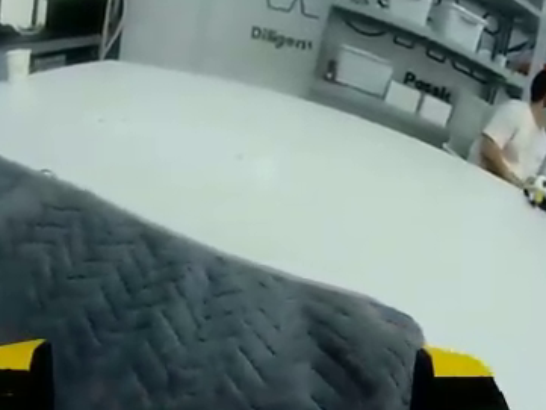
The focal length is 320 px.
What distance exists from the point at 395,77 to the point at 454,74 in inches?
21.65

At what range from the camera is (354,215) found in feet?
1.242

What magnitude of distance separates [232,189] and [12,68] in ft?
2.284

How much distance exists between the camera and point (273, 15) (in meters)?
2.298

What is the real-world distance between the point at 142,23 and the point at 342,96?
1.855 meters

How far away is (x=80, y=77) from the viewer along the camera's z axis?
68.2 centimetres

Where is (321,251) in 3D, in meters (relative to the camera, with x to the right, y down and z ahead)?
(0.046, 0.044, 0.296)

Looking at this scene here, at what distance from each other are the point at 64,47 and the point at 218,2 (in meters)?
1.339

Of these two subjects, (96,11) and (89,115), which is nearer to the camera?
(89,115)

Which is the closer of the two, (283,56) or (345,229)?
(345,229)

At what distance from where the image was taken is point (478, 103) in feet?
4.946

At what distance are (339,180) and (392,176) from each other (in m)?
0.145

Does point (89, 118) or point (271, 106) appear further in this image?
point (271, 106)

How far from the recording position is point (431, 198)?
509 mm

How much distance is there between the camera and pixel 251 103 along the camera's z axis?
2.442 ft

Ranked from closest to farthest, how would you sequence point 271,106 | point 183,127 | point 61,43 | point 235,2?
point 183,127
point 271,106
point 61,43
point 235,2

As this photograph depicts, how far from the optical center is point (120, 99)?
1.873ft

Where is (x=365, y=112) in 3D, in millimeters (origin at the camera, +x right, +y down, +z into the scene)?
(724, -697, 2328)

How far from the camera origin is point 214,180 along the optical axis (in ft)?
1.192

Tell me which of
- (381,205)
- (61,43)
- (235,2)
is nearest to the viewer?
(381,205)

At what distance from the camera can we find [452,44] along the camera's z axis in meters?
1.607

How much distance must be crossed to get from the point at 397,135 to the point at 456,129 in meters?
0.999

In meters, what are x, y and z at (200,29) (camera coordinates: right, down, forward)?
(-0.572, -1.508, 2.399)
